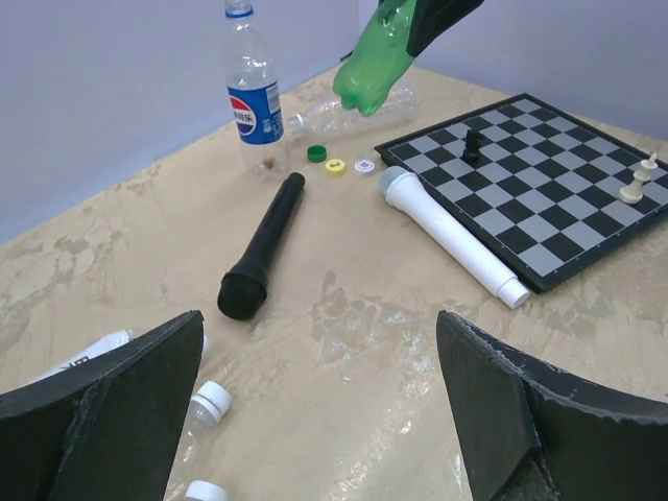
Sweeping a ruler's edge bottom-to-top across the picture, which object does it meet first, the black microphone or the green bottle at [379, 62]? The black microphone.
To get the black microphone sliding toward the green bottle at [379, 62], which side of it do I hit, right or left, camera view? Left.
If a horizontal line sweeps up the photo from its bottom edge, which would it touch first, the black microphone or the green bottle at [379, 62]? The black microphone.
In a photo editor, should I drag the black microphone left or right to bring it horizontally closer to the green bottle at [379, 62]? Right.
